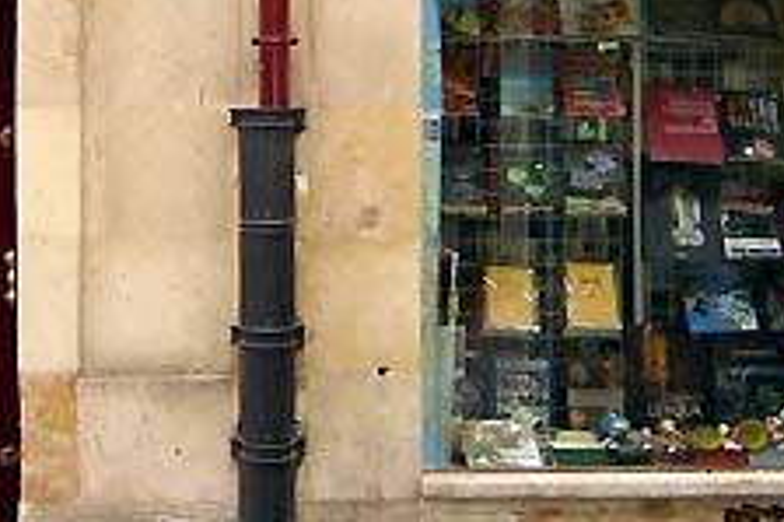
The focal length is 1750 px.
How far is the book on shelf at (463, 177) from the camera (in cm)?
605.5
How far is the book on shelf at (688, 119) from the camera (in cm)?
617.6
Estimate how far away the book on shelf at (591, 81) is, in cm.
616.0
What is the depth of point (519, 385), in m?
6.070
